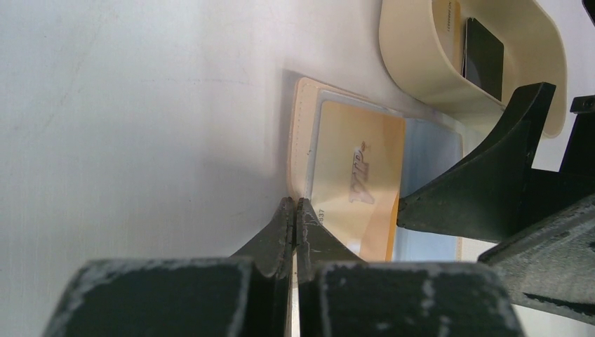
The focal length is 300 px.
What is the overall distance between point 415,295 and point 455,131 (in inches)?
9.08

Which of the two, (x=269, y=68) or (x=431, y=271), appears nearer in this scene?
(x=431, y=271)

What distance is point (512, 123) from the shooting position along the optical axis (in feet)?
0.576

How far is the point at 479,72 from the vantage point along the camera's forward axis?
252 millimetres

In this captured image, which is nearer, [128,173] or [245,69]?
[128,173]

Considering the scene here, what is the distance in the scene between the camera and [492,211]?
17.8 centimetres

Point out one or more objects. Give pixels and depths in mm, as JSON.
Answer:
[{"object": "black card", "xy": [484, 49], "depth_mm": 257}, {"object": "tan card holder", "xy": [303, 134], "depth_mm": 152}, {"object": "light blue card", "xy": [432, 158], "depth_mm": 209}, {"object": "tan tray", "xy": [421, 84], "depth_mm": 193}, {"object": "table", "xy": [140, 105], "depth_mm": 122}]

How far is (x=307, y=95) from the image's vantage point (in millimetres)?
154

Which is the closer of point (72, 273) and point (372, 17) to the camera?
point (72, 273)

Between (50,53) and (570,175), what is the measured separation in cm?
24.3

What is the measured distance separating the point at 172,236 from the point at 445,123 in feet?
0.683

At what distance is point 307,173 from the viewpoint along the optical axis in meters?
0.153

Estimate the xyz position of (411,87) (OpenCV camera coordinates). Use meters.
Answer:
(0.075, -0.054, 0.199)

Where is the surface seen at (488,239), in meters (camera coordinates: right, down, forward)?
(0.115, 0.043, 0.182)

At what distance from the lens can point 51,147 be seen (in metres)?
0.106

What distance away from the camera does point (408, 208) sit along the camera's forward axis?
17.4 centimetres

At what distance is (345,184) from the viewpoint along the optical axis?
16.3 cm
